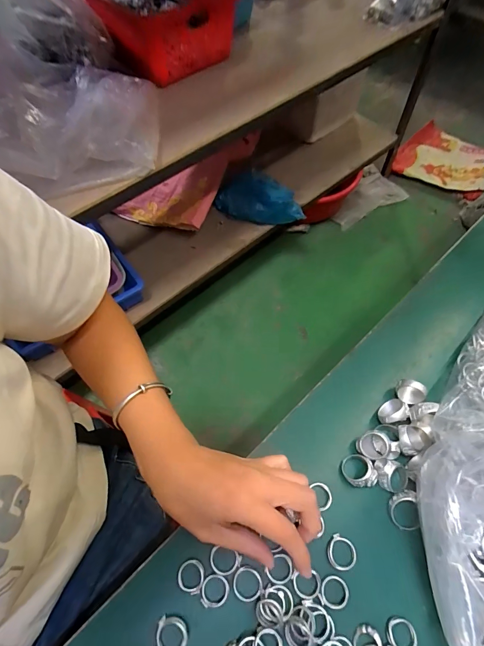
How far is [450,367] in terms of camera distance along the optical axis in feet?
1.129

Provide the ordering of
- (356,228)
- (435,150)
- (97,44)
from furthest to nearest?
(435,150)
(356,228)
(97,44)

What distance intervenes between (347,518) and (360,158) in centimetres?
128.1

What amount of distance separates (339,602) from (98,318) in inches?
12.54

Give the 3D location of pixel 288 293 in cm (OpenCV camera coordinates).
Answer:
(16.6, -10.3, 122.1)

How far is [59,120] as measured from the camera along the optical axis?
732 mm

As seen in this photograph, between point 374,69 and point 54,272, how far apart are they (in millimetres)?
1922

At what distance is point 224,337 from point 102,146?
26.95 inches

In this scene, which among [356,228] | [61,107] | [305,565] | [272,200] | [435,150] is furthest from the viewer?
[435,150]

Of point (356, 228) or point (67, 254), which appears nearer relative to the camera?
point (67, 254)

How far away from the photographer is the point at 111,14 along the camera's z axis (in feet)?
2.357

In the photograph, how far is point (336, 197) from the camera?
1.251m

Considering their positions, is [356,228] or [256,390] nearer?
[256,390]

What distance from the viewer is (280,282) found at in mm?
1234

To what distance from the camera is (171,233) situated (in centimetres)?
112.0

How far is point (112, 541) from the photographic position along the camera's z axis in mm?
352

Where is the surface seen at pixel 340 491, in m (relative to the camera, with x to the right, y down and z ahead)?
(0.085, 0.146, 0.285)

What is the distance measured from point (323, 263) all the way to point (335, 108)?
1.815 feet

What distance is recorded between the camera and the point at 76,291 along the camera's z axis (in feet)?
0.856

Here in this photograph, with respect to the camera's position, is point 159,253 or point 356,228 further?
point 356,228

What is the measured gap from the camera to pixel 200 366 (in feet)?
3.865

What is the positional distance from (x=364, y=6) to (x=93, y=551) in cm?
133.5

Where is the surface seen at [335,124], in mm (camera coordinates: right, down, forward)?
(348, -738, 1322)
